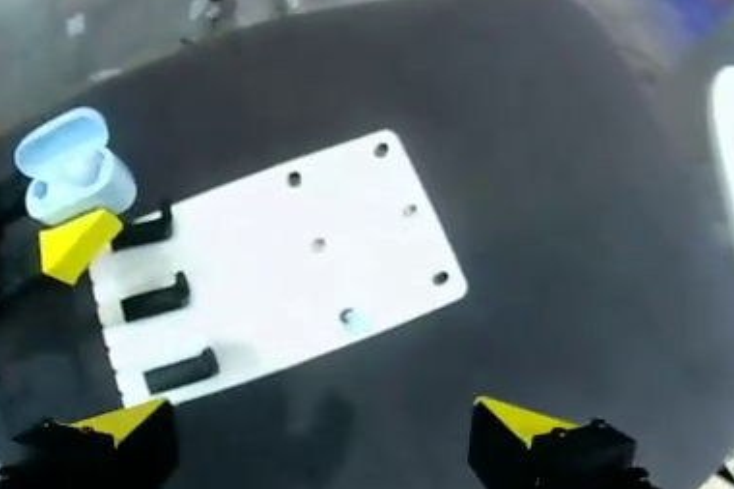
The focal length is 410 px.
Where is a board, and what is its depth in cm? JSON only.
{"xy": [296, 242], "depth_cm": 32.4}
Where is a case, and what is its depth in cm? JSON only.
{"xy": [70, 169], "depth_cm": 15.1}
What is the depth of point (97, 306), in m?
0.308
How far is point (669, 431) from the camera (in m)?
0.293
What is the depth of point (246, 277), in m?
0.317
